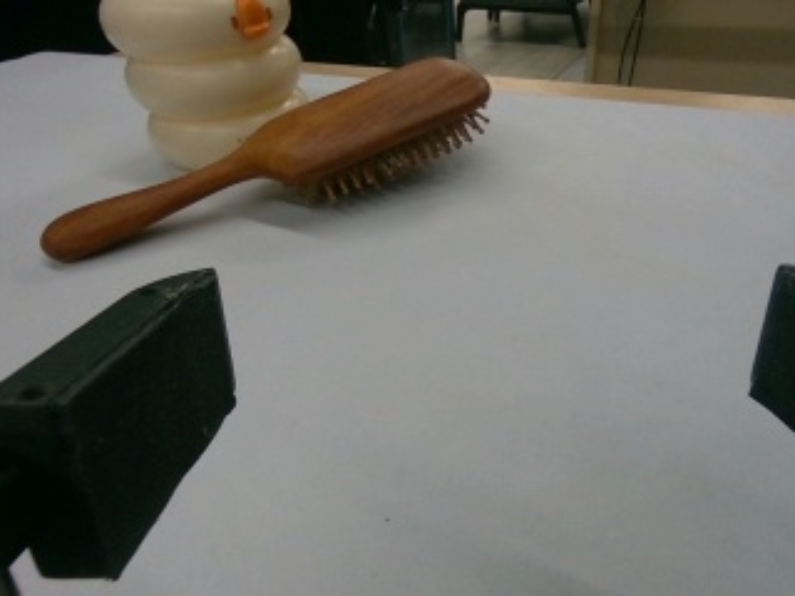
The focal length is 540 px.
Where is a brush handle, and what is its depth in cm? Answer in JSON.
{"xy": [83, 232], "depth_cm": 25.6}
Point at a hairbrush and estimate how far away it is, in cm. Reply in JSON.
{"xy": [344, 142], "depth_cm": 26.9}
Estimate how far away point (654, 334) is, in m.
0.199
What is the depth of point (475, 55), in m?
3.159
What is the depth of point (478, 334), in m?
0.206
